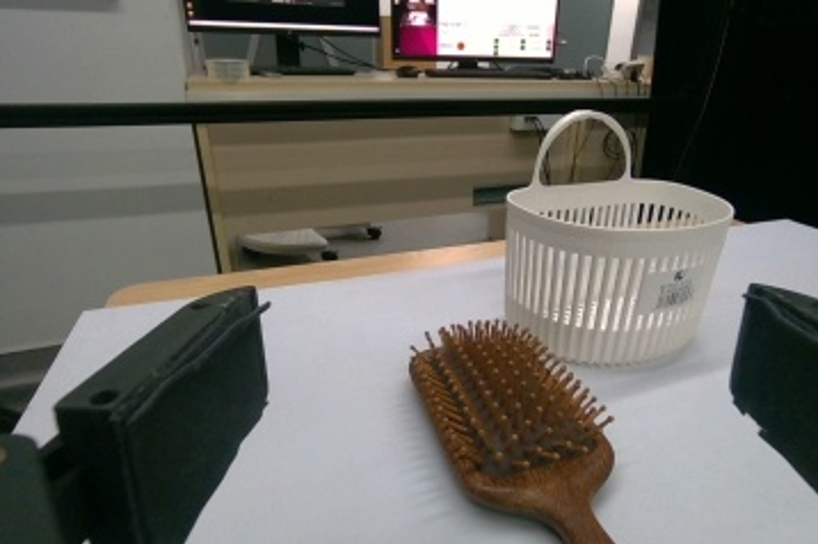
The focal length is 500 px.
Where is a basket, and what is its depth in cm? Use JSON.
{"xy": [615, 243], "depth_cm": 29.6}
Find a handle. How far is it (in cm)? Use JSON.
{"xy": [583, 115], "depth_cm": 37.3}
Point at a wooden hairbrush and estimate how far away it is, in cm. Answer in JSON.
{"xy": [512, 410], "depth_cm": 25.2}
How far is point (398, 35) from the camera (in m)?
1.674
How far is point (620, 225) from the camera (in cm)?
41.9
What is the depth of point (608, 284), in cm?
30.9
